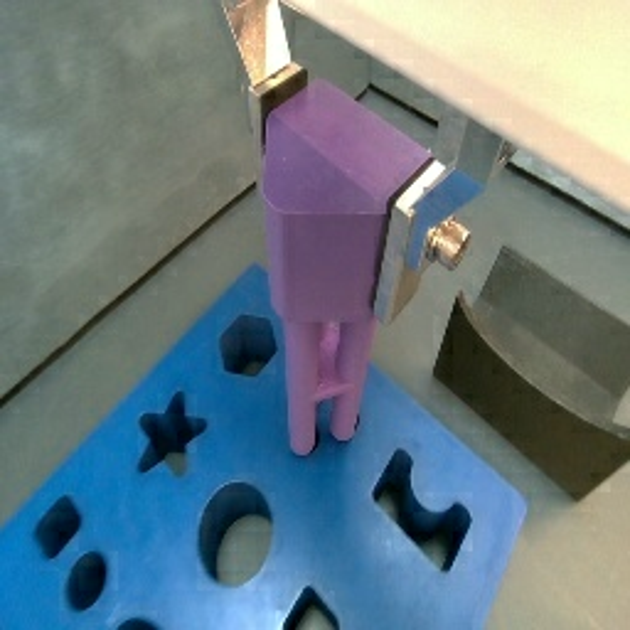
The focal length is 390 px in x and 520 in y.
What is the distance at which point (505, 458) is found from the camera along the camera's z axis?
28.1 cm

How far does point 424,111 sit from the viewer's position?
1.578 feet

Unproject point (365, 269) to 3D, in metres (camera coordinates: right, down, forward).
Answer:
(0.019, -0.012, 0.126)

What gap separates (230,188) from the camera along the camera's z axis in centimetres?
42.9

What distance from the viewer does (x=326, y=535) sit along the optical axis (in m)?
0.214

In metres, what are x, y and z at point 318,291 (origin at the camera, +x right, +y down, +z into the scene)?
(0.004, -0.007, 0.133)

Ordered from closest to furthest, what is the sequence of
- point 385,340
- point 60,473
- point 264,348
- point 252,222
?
point 60,473 → point 264,348 → point 385,340 → point 252,222

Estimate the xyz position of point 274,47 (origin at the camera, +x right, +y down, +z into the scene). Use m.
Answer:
(-0.011, -0.069, 0.131)

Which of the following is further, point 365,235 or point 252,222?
point 252,222

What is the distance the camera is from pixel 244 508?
0.254m

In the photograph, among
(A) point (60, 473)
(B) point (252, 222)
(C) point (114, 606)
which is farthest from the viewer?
(B) point (252, 222)

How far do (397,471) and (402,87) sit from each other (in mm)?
395

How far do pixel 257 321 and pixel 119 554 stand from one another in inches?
5.57

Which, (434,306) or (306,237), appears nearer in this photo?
(306,237)

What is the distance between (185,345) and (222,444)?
0.217 feet

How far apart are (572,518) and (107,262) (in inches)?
15.90

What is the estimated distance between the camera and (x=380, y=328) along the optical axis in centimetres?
34.0

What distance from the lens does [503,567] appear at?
0.204m

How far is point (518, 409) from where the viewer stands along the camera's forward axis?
0.266m

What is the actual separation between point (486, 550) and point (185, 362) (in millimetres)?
205

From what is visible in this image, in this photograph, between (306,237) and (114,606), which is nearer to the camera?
(306,237)

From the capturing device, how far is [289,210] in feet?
0.372

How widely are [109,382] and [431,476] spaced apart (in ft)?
0.854
